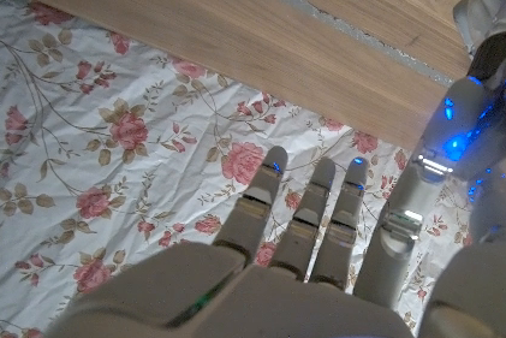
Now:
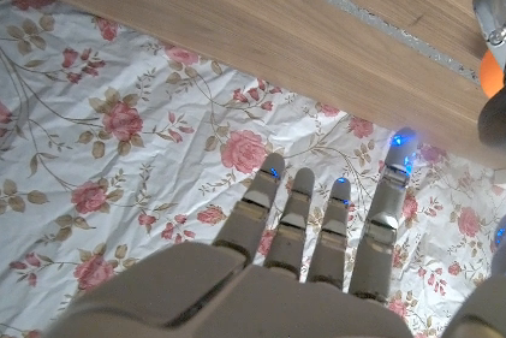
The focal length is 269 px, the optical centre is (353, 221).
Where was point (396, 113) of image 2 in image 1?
[399, 130]
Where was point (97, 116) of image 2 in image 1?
[106, 125]
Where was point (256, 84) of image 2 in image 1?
[261, 98]
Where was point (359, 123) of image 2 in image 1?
[364, 138]
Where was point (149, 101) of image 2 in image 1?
[155, 112]
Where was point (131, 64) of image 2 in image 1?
[140, 76]
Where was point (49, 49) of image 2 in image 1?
[65, 62]
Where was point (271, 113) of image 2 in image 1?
[273, 126]
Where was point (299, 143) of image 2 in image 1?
[301, 156]
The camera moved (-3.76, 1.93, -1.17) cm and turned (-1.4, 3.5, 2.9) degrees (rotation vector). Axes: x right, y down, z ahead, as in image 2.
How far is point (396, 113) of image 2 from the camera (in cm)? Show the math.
In image 1: (399, 130)
Lens distortion: small, but non-square pixels can throw off triangulation
Estimated depth ≈ 58.3 cm
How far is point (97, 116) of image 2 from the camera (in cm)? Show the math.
In image 1: (106, 125)
Lens distortion: small, but non-square pixels can throw off triangulation
Estimated depth ≈ 44.1 cm
